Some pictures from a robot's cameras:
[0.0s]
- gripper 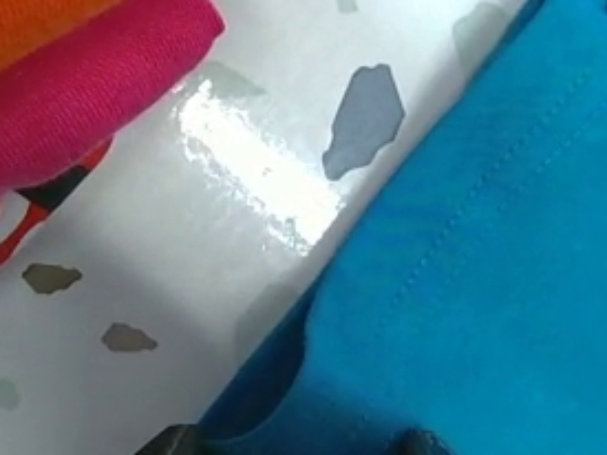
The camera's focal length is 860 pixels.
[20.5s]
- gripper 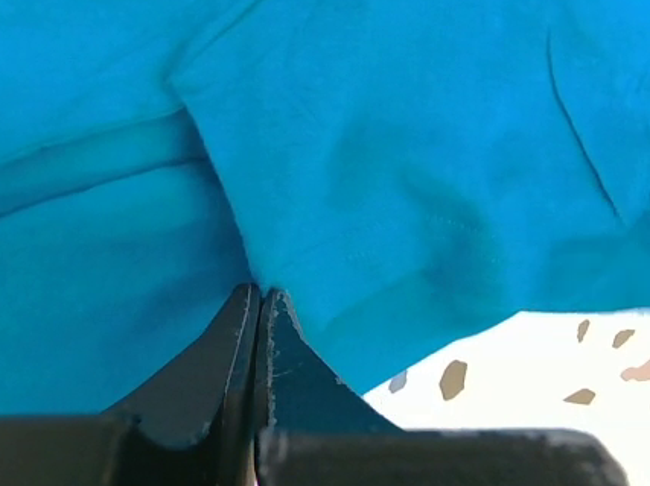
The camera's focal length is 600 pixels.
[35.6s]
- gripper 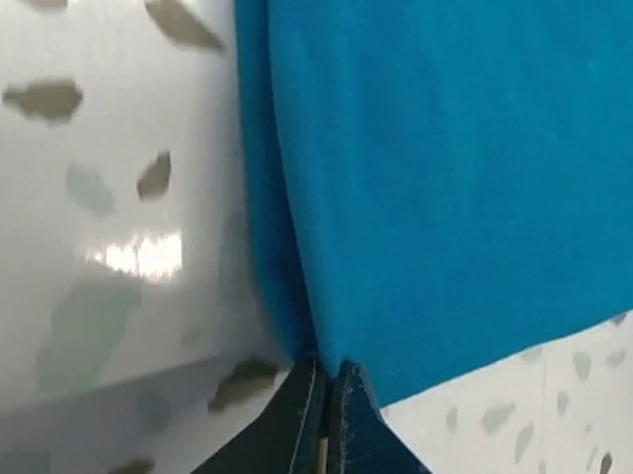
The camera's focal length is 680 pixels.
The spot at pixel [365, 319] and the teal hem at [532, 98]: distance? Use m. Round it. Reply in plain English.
The distance is about 0.09 metres.
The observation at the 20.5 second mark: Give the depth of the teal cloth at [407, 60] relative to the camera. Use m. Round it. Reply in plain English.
Approximately 0.18 metres.
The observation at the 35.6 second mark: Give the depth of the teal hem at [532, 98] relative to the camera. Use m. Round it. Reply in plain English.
Estimated at 0.20 metres.
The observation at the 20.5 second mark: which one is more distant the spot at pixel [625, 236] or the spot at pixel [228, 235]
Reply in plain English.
The spot at pixel [625, 236].
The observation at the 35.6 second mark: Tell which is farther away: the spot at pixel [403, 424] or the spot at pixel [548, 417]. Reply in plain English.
The spot at pixel [548, 417] sits farther back.
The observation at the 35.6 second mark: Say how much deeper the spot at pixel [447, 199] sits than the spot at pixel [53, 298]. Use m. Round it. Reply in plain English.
The spot at pixel [447, 199] sits 0.05 metres further back.
